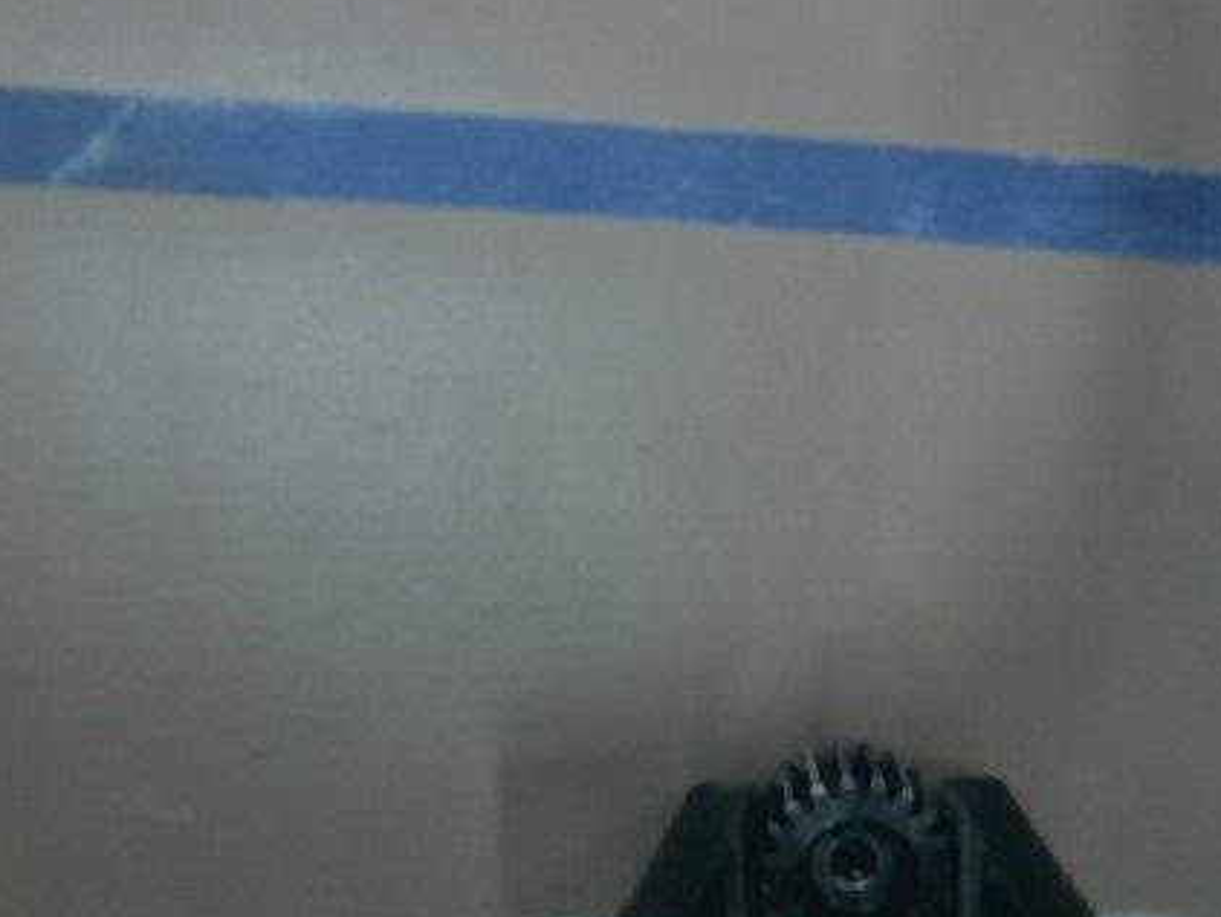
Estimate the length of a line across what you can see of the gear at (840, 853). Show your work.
Real span ≈ 1.9 cm
Edge pixels: (768, 853), (950, 853)
Span in the image = 950 - 768 = 182 px
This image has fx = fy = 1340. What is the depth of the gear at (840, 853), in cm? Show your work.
Depth = focal length * real span / span in the image = 1340 * 1.9 / 182 = 14.0 cm
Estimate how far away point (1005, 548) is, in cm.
15.0
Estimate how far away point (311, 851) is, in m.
0.151
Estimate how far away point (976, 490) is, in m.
0.149
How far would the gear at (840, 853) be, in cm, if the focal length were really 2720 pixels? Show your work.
Depth = focal length * real span / span in the image = 2720 * 1.9 / 182 = 28.4 cm
